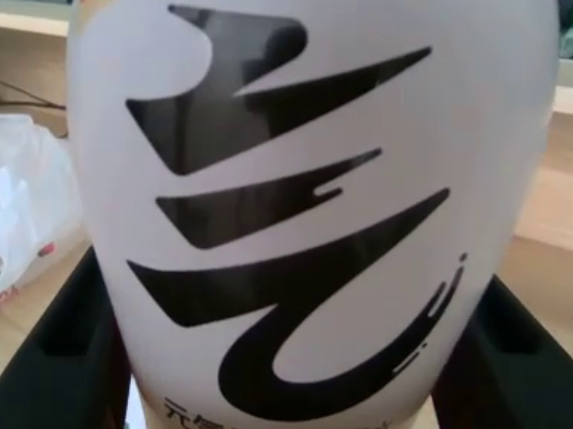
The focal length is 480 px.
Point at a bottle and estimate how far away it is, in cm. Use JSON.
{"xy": [313, 216], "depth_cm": 5.9}
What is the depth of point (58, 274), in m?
0.422
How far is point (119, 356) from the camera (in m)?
0.088
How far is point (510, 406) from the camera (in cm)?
6.9
